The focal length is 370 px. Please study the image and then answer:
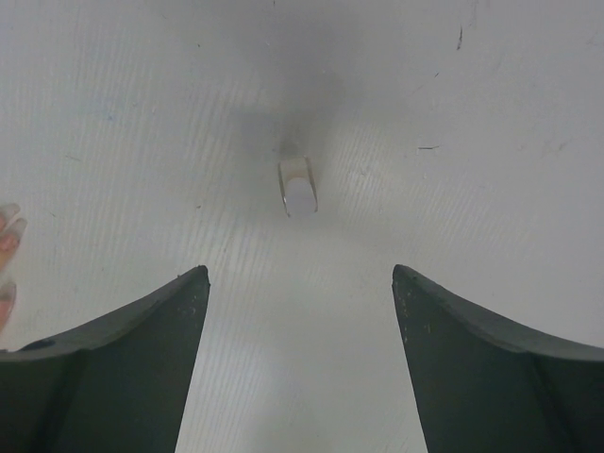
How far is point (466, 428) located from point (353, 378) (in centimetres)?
23.8

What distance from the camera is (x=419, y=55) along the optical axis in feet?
0.75

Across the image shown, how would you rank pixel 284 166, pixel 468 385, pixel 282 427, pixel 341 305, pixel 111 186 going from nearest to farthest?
pixel 468 385 → pixel 284 166 → pixel 111 186 → pixel 341 305 → pixel 282 427

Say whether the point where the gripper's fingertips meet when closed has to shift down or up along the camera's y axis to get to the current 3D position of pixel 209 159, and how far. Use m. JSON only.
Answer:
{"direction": "up", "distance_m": 0.065}

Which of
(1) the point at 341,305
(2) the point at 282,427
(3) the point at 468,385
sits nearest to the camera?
(3) the point at 468,385

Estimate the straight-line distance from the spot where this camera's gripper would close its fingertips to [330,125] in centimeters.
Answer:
12.7

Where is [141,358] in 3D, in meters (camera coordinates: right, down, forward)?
(-0.038, 0.030, 0.086)

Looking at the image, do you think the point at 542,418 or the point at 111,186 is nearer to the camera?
the point at 542,418

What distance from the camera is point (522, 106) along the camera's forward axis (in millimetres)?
244

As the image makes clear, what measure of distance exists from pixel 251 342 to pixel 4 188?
0.659 ft

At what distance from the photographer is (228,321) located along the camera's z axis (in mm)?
283

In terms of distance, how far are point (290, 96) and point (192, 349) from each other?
16.7 cm

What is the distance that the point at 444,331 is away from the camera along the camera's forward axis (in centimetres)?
9.6

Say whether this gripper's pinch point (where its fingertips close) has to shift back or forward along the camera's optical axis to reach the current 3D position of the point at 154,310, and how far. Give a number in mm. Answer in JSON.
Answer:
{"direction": "back", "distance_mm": 54}

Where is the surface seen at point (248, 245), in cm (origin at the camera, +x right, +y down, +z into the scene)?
(-3.9, 1.0, 26.4)

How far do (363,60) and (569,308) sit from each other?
259 mm

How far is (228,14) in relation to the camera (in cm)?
21.6

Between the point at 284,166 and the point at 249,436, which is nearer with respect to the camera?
the point at 284,166

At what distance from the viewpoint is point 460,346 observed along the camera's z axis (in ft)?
0.29

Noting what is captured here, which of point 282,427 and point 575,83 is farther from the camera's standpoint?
point 282,427

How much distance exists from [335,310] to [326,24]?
7.81 inches

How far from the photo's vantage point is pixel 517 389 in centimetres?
6.4

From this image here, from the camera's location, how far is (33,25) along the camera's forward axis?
0.694ft

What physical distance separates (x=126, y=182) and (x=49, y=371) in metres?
0.21

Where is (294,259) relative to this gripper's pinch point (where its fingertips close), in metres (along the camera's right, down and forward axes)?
(-0.005, 0.003, 0.121)

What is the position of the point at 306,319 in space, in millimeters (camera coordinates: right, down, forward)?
(2, 69, 287)

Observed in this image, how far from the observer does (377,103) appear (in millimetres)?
238
